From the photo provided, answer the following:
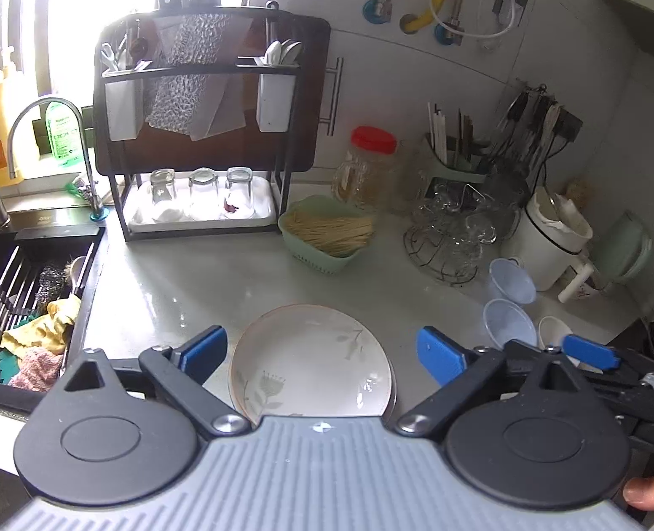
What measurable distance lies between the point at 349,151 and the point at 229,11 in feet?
1.183

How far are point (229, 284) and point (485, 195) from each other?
515mm

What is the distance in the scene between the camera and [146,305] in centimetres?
40.5

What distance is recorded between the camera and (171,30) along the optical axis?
0.283 metres

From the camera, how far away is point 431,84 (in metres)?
0.572

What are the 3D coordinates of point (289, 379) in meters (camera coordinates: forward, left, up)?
(0.380, 0.047, -0.144)

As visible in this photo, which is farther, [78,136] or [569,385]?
[78,136]

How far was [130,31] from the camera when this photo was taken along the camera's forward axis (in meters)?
0.268

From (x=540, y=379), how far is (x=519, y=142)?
78.9cm

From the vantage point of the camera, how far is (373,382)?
0.385 m

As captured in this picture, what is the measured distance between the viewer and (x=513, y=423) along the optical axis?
54 millimetres

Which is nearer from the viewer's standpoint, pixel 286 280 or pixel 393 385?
pixel 393 385

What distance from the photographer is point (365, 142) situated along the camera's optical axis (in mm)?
568

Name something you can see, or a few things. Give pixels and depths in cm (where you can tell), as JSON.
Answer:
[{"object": "sink", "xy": [33, 287]}, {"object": "white floral plate", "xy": [309, 358], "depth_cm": 40.6}, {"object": "white pot", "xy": [551, 245], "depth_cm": 52.5}, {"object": "black dish rack", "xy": [197, 70], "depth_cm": 32.6}, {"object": "red-lidded jar", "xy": [370, 169], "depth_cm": 54.2}]

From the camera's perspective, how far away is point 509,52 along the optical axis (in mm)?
525

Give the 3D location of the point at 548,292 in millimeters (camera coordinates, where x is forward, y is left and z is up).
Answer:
(621, -532, -68)

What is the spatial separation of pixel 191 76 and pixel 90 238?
358 millimetres

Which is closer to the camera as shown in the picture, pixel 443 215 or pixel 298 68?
pixel 298 68
